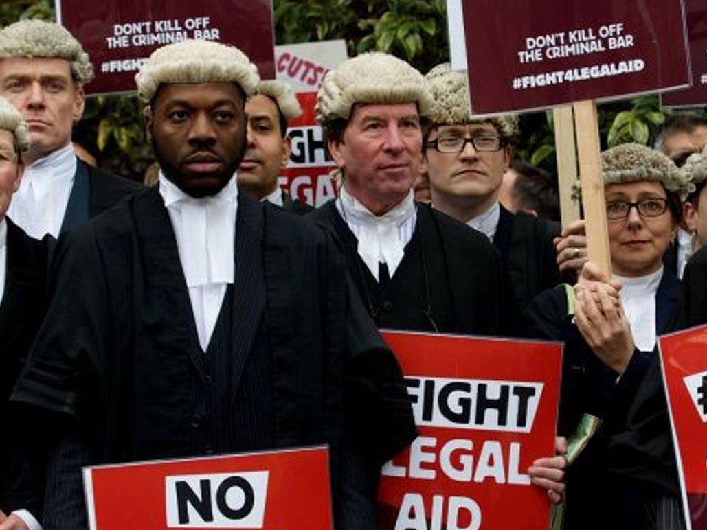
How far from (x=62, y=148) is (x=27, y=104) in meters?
0.18

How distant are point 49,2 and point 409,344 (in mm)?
5690

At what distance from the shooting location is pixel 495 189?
791 cm

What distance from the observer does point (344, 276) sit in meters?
6.38

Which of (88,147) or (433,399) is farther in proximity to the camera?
(88,147)

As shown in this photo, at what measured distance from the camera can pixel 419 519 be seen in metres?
6.59

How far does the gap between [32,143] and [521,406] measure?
6.42ft

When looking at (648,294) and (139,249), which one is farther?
(648,294)

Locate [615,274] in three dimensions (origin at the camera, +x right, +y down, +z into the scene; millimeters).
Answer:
(838, 32, 7671)

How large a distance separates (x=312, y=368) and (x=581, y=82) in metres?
1.30

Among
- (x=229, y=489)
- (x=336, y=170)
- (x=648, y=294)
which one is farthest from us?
(x=336, y=170)

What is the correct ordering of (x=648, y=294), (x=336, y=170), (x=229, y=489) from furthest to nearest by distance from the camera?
(x=336, y=170)
(x=648, y=294)
(x=229, y=489)

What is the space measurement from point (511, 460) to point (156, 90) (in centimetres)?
140

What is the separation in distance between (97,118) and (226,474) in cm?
596

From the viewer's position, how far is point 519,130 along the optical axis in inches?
439

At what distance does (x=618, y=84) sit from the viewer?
22.6 ft

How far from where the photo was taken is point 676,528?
6.45 metres

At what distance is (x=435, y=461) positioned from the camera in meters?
6.60

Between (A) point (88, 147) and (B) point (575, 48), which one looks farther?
(A) point (88, 147)

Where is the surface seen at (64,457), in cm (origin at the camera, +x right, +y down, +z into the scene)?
(-73, 49, 612)

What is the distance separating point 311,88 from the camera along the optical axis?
996cm

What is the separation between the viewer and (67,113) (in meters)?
7.79

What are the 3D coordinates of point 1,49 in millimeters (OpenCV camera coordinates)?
(-1125, -688, 7722)
